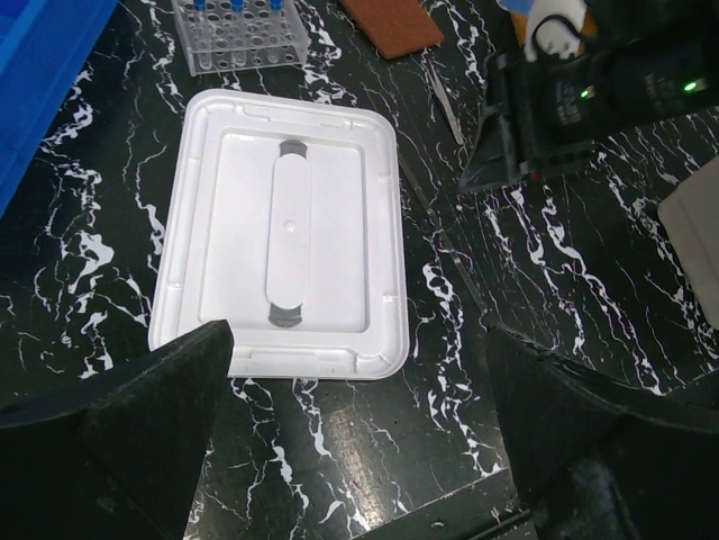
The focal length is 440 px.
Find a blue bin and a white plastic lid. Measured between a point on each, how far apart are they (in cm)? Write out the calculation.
Blue bin: pixel (48, 36), depth ≈ 38.9 cm
White plastic lid: pixel (283, 241), depth ≈ 41.9 cm
Gap across the image ≈ 27.5 cm
Depth gap = 41.9 - 38.9 = 3.0 cm
Straight-line distance = sqrt(gap across the image^2 + depth gap^2) = sqrt(27.5^2 + 3.0^2) = 27.7 cm
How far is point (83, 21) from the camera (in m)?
0.437
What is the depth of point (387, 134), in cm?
48.3
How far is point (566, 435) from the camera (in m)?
0.090
